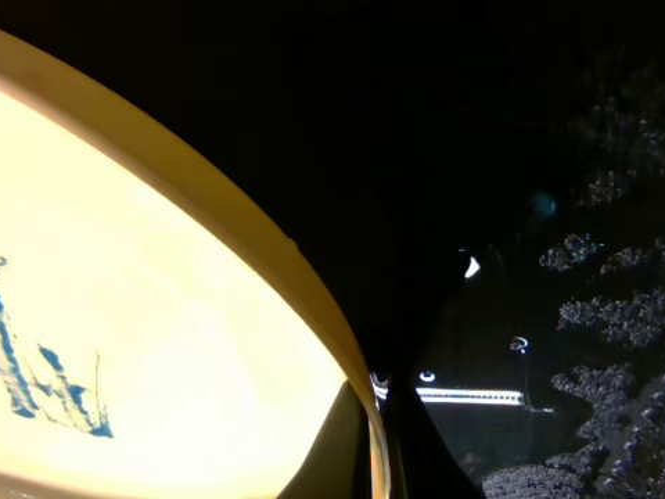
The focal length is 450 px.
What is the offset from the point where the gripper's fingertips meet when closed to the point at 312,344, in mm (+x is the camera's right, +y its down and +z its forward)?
(-11, -14, 3)

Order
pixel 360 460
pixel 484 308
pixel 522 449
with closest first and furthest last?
pixel 360 460 → pixel 484 308 → pixel 522 449

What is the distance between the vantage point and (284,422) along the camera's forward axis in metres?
0.118

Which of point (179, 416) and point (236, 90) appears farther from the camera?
point (179, 416)

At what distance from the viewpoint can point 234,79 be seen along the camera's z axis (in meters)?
0.068

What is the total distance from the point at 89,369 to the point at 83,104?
8.0cm

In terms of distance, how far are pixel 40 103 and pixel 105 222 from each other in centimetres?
2.7

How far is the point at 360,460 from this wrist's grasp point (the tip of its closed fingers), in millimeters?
31

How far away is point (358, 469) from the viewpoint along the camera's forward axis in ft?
0.206

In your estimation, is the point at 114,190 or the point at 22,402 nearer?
the point at 114,190

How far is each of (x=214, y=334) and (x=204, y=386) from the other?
21 mm

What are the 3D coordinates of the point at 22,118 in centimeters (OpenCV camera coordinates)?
(-5.1, -2.2, 7.8)

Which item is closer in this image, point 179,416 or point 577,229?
point 577,229

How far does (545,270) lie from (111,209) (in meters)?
0.081

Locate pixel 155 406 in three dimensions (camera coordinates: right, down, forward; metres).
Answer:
(-0.049, 0.044, 0.128)

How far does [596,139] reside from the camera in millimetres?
63

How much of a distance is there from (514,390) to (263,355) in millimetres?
58

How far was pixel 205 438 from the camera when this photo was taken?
0.434 feet

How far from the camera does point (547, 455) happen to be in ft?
0.371

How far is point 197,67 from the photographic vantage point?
0.223 feet

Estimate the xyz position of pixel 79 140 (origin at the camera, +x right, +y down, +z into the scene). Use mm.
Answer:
(-42, -18, 77)

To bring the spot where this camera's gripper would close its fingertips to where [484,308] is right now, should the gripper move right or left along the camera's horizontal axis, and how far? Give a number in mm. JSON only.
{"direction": "right", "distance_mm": 23}

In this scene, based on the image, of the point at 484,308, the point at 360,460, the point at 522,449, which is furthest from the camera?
the point at 522,449

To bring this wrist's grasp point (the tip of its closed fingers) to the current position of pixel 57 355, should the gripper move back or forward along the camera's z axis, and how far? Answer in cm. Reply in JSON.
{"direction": "forward", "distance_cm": 2.6}

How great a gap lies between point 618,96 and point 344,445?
63 millimetres

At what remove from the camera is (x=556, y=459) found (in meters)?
0.114

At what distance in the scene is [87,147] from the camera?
7.8 cm
